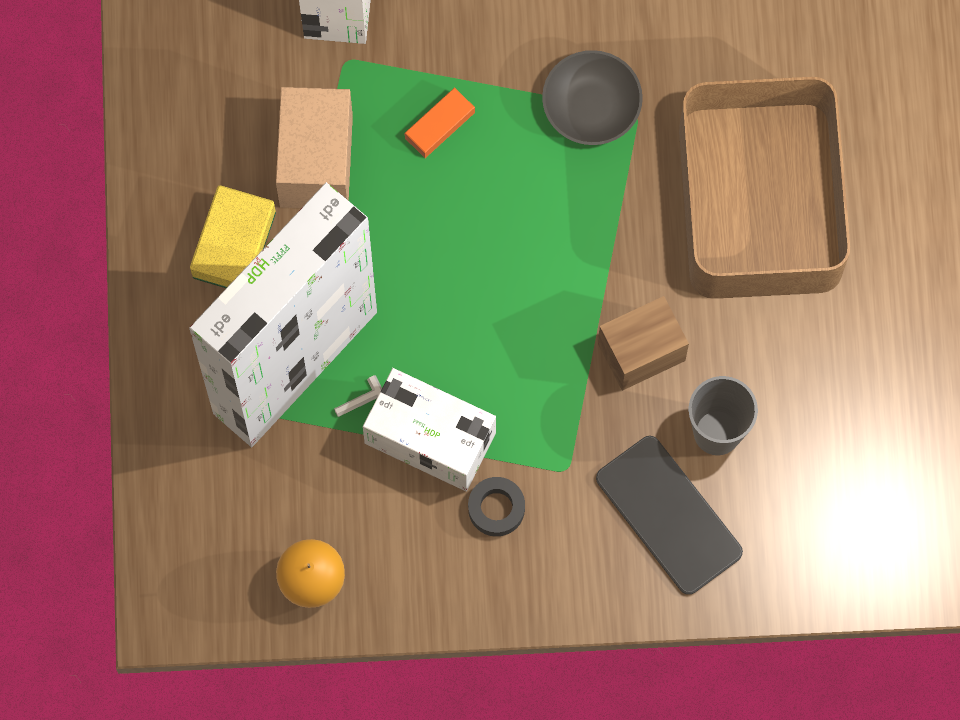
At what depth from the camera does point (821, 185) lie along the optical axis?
12.214 ft

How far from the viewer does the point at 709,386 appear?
3.589 metres

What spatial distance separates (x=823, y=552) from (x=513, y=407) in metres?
0.341

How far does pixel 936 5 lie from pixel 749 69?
8.15 inches

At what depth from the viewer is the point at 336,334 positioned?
3.609 metres

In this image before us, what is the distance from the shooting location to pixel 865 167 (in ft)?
12.242

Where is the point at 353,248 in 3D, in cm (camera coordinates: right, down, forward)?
(-11.8, -10.4, 342.1)

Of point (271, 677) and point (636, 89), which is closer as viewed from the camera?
point (636, 89)

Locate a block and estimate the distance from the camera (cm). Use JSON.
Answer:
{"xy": [439, 122], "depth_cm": 372.3}

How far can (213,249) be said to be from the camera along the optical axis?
3670mm

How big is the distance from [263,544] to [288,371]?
0.622ft

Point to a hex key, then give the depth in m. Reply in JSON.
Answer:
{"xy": [361, 398], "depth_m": 3.657}

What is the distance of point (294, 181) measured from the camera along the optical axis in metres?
3.640

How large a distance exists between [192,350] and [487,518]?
347 millimetres

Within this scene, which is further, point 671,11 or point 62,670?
point 62,670

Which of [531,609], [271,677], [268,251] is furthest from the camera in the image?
[271,677]

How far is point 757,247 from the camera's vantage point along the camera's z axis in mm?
3705

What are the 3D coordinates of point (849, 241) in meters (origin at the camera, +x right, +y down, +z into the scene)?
(0.367, -0.118, 3.627)

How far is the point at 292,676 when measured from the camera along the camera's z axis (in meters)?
4.212
